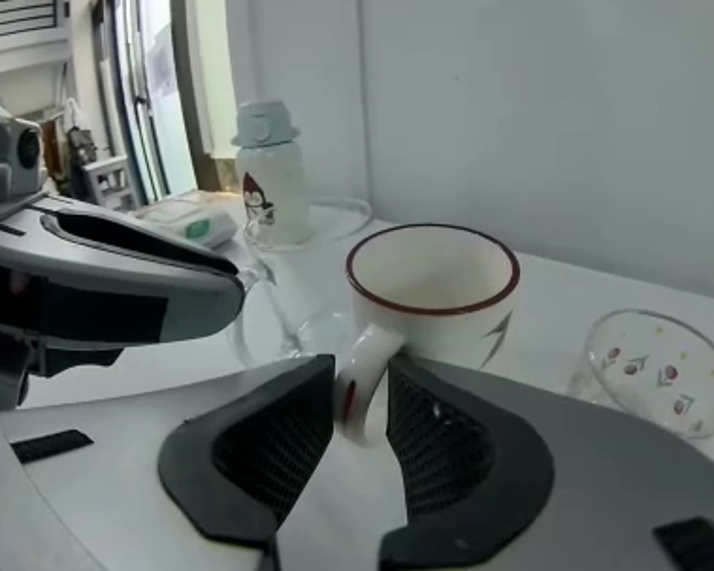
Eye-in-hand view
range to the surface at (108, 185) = 2315 mm.
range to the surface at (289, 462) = 88 mm.
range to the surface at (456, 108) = 352 mm.
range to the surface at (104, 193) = 2298 mm.
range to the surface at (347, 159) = 508 mm.
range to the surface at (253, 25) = 443 mm.
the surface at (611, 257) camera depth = 328 mm.
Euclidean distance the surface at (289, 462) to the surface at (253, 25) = 747 mm.
